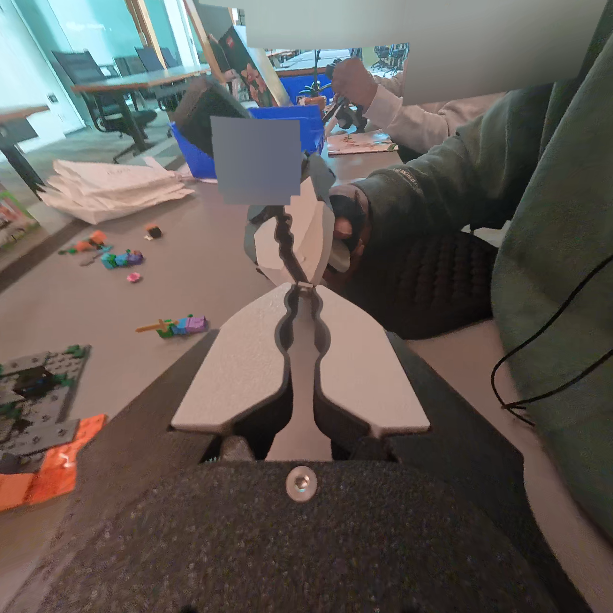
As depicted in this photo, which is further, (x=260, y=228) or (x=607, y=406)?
(x=260, y=228)

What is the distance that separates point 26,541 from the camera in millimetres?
148

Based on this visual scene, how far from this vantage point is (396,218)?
0.946ft

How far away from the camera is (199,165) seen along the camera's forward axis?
55.7cm

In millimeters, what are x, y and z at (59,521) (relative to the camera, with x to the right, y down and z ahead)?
(-147, 128, 153)

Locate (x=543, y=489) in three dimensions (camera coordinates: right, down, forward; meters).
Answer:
(0.138, 0.107, 0.150)

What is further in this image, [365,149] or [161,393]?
[365,149]

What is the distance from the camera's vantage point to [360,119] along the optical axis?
2.579 feet

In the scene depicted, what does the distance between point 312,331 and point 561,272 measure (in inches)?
7.41

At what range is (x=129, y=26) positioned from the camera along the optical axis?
437.0 cm

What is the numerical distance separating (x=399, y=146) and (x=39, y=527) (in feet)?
2.757

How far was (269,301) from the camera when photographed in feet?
0.361

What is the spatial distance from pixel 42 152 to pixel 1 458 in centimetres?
564.2

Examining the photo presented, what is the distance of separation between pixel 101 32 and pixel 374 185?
6.828m

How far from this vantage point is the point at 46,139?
4052mm

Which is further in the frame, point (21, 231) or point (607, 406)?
point (21, 231)

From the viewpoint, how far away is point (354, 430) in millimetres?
66

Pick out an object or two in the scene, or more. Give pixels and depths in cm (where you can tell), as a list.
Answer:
- grey table (83, 308): 28.8 cm
- blue bin (308, 129)
- grey baseplate (49, 374): 21.3 cm
- orange plate (49, 464): 17.2 cm
